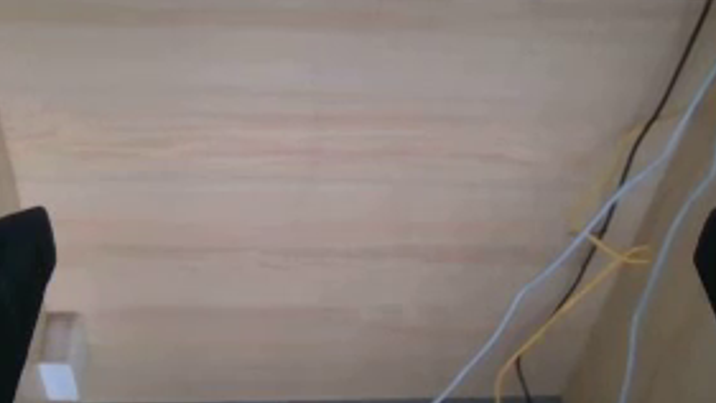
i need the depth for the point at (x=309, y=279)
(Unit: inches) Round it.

About 40 in.

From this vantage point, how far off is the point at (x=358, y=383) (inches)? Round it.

46 in from the camera.

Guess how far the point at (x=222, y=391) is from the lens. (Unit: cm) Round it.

About 113 cm from the camera.

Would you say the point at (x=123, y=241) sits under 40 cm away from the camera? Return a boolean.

false

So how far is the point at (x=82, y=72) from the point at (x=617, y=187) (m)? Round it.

It comes to 0.58 m.

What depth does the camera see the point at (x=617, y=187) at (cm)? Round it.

Depth: 96 cm.

